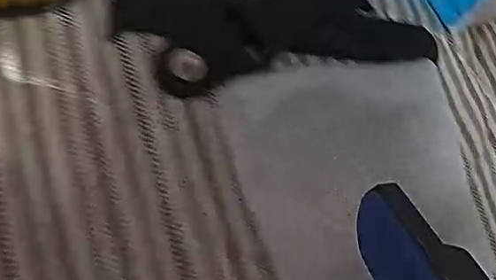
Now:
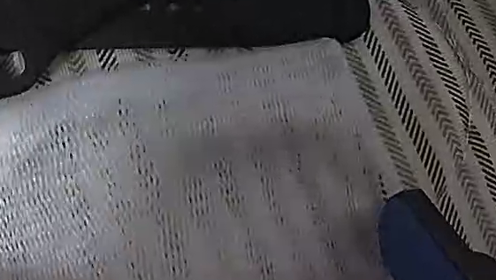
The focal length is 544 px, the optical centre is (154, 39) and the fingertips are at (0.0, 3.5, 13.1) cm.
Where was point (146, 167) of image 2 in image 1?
[337, 136]
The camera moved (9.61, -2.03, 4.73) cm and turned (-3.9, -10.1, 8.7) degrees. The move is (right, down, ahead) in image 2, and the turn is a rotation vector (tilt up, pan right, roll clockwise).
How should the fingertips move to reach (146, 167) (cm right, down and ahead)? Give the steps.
Match in image 1: (337, 136)
Lens distortion: noticeable, but triangulation still works here
Without the rotation = (337, 136) rotated by (3.9, 10.1, -8.7) degrees = (460, 66)
Disparity in x = 460 − 146 = 314 px
Pixels from centre = 460 − 154 = 306 px
Depth = (focal length × move right − pixels from centre × move ahead) / disparity = (544 × 9.61 − 306 × 4.73) / 314 = (5227.84 − 1447.38) / 314 = 3780.46 / 314 = 12.0 cm
Right of the camera = (x − centre x) × depth / focal length = (146 − 154) × 12.0 / 544 = -0.2 cm
Down from the camera = (y − centre y) × depth / focal length = (167 − 39) × 12.0 / 544 = 2.8 cm
Offset = (right, down, depth) − fingertips = (-0.2, 2.8, 12.0) − (0.0, 3.5, 13.1) = (-0.2, -0.7, -1.1) cm
Would closing now pinch that exact spot? yes
